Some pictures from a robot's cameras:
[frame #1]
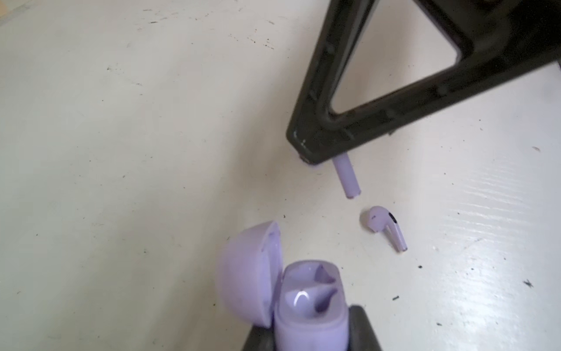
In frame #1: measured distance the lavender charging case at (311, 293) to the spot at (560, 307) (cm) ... 17.6
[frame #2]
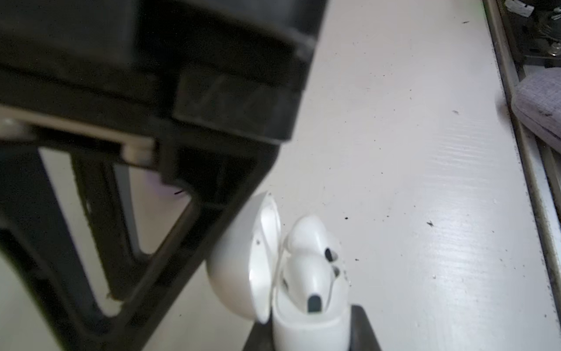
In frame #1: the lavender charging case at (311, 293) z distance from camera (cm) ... 8.7
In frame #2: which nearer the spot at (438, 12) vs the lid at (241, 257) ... lid at (241, 257)
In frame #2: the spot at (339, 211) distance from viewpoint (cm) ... 23.5
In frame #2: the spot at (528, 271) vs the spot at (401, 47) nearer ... spot at (528, 271)
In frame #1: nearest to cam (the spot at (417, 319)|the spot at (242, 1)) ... spot at (417, 319)
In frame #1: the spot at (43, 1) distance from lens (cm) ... 45.9
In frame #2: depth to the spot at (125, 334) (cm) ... 8.6
